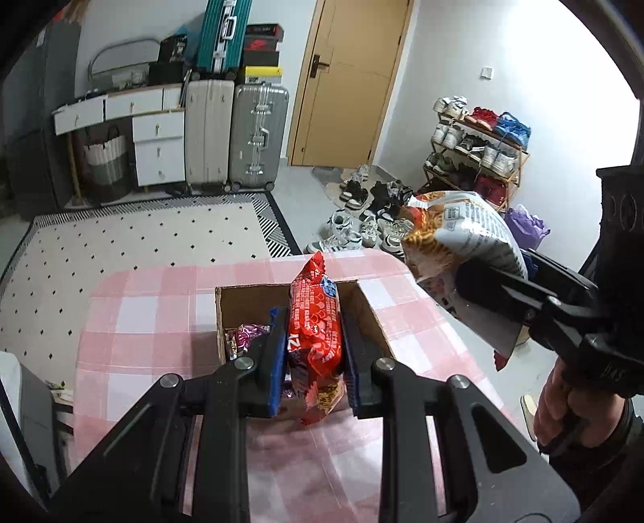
Q1. Which is closer: the point at column 344, row 86, the point at column 143, row 185?
A1. point at column 143, row 185

Q2. Calculate the distance from the point at column 294, row 146 to the point at column 172, row 336. Answer in metres. Round it. Number only.
A2. 2.5

Q3. Tell which is farther away: the point at column 294, row 322 or the point at column 204, row 73.
A3. point at column 204, row 73

Q4. Camera-to-point at column 213, row 223 range, in metres? Round it. Number only.
A4. 1.6

Q5. Ranking the point at column 172, row 336 and the point at column 294, row 146 by distance from the camera, which comes out farther?
A5. point at column 294, row 146

Q6. Between the point at column 213, row 223 and the point at column 344, row 86, what's the distance, in metres? Round it. Number only.
A6. 2.0

